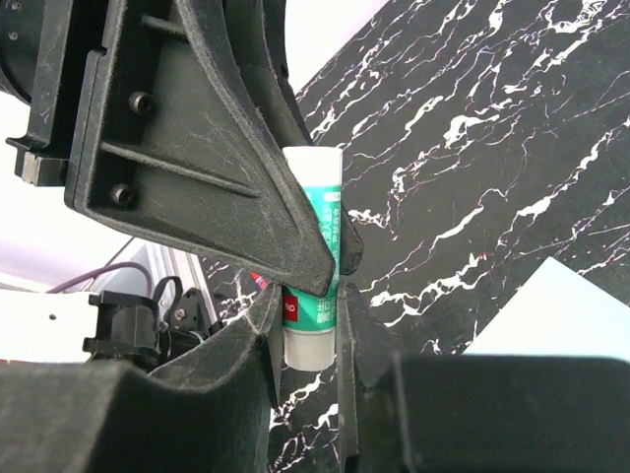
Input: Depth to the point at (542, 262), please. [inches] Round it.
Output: 13
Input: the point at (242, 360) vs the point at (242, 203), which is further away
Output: point at (242, 203)
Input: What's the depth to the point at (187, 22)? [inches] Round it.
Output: 5
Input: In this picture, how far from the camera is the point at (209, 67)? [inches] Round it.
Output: 5
